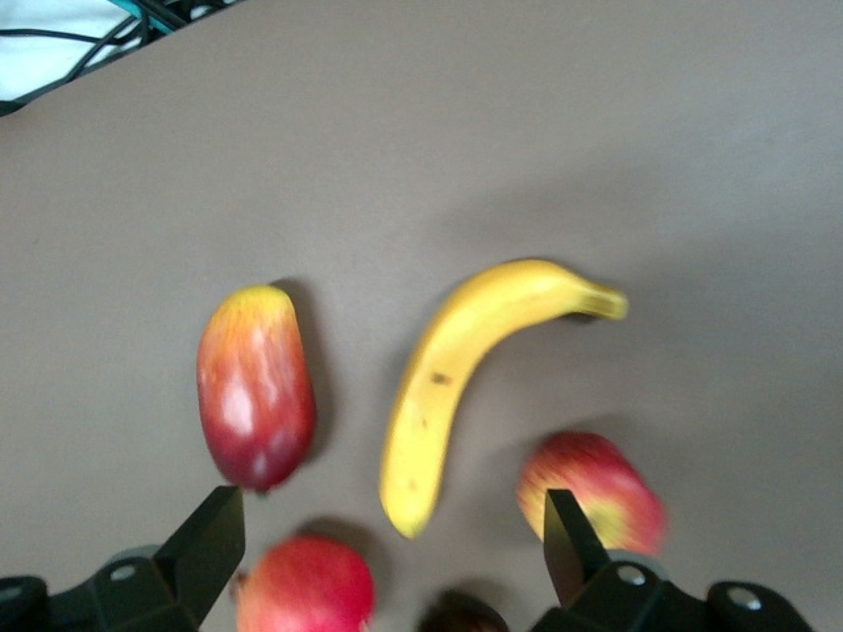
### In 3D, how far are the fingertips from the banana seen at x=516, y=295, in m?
0.147 m.

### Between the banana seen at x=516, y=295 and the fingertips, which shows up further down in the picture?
The fingertips.

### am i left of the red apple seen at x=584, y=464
Yes.

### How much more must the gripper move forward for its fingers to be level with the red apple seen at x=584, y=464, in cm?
9.4 cm.

